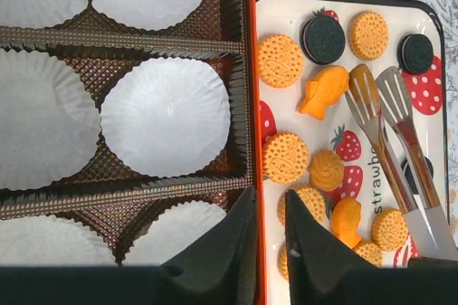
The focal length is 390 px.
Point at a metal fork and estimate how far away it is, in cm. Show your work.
Location: (396, 104)
Edge pixels: (385, 70), (440, 248)
Span in pixels = √((440 - 385)² + (248 - 70)²) = 186 px
Physical span ≈ 17.1 cm
Distance = focal length × physical span / span in pixels = 390 × 17.1 / 186 = 35.9 cm
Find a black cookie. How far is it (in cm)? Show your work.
Location: (322, 36)
Edge pixels: (312, 19), (334, 62)
Span in pixels = √((334 - 312)² + (62 - 19)²) = 48 px
Physical span ≈ 4.6 cm
Distance = focal length × physical span / span in pixels = 390 × 4.6 / 48 = 37.4 cm
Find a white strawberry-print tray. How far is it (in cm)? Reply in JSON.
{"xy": [288, 5], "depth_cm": 36.2}
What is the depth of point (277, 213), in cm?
36.5
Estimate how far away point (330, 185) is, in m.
0.383
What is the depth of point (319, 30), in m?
0.371
